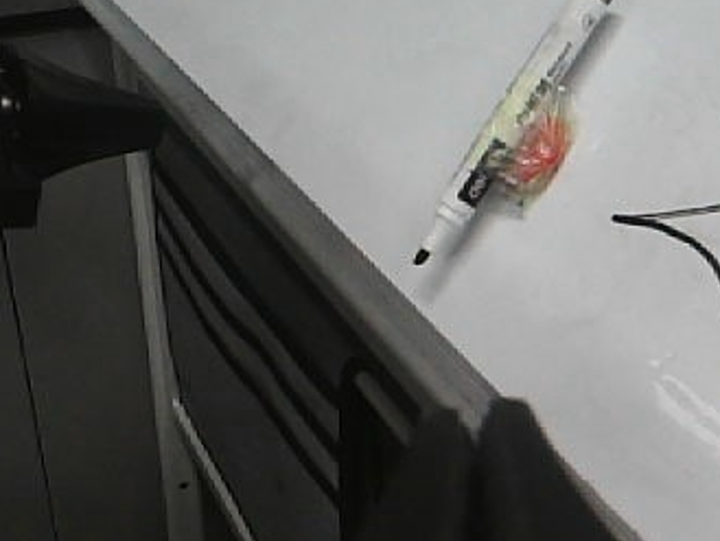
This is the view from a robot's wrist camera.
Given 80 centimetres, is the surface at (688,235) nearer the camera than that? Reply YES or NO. YES
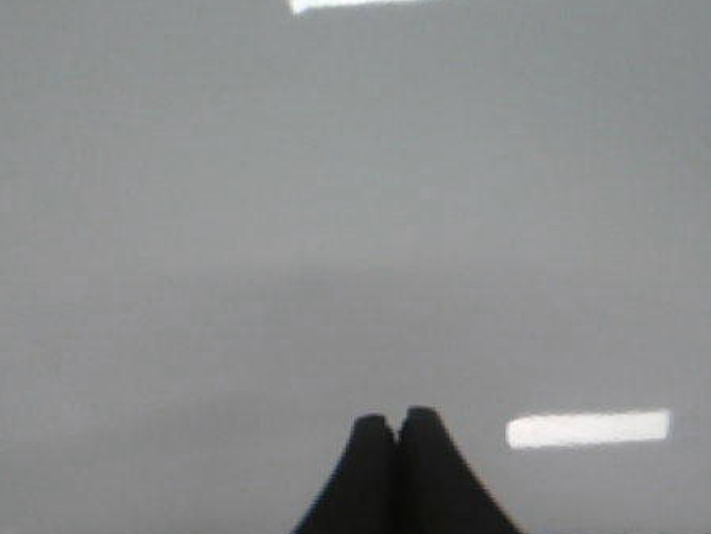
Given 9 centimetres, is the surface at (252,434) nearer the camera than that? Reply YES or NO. NO
